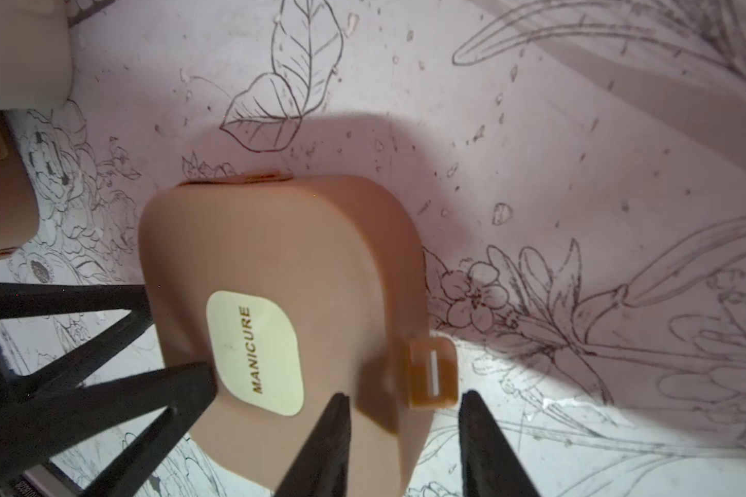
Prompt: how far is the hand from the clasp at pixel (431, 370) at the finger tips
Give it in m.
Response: 0.013 meters

